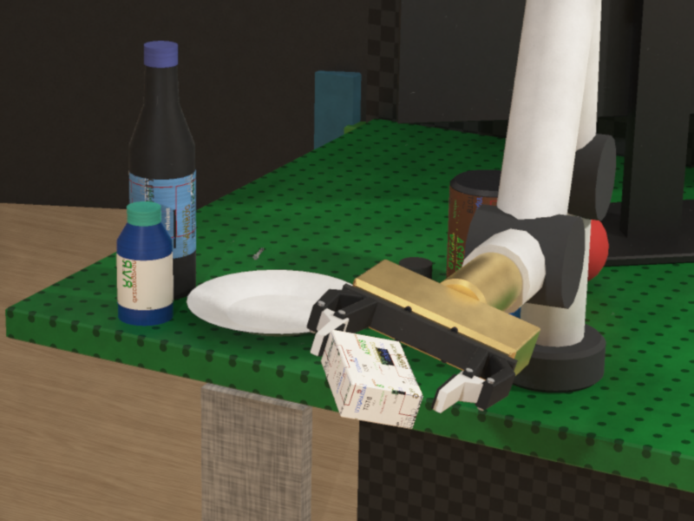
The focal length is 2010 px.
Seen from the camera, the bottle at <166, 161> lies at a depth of 1.79 meters.
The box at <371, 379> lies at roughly 1.20 meters from the camera.
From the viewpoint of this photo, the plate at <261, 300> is 1.83 meters away.
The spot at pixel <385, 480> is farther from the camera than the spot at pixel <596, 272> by 0.71 meters.
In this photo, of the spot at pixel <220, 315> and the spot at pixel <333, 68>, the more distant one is the spot at pixel <333, 68>.
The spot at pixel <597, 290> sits 1.88 meters from the camera.
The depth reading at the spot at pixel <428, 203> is 2.12 meters.
